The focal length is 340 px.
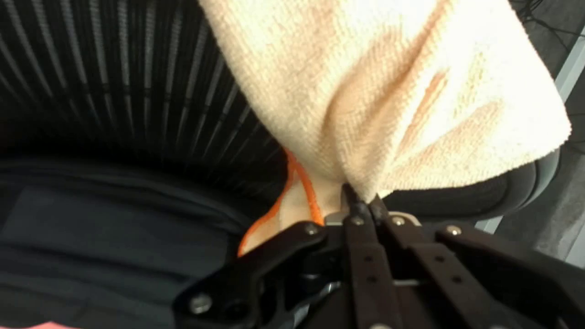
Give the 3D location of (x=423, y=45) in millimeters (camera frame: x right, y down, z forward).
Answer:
(44, -41, 114)

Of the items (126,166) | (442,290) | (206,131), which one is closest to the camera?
(442,290)

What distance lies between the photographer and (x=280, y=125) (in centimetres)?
13.8

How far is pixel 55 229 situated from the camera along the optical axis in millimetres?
169

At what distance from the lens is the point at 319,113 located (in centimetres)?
13.1

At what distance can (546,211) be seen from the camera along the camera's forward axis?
4.585 ft

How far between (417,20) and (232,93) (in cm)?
8.8

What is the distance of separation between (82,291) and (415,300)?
19.5 centimetres

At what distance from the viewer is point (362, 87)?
0.403 feet

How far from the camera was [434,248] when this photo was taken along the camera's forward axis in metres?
0.102

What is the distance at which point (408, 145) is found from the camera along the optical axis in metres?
0.131

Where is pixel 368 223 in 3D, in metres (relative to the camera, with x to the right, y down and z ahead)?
(0.028, 0.022, 0.126)

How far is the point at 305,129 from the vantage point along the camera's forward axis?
0.444 feet

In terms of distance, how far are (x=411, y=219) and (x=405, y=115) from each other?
41 millimetres

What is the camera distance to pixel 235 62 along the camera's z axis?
12.4 centimetres

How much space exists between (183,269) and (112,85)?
0.107 meters

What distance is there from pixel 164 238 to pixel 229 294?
116 mm

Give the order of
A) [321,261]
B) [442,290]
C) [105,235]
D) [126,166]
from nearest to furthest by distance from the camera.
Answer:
[442,290] → [321,261] → [105,235] → [126,166]

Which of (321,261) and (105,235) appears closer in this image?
(321,261)

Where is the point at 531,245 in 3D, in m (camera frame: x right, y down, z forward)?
(0.999, 0.337, 1.409)

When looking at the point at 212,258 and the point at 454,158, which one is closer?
the point at 454,158

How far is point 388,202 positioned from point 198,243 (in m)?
0.145
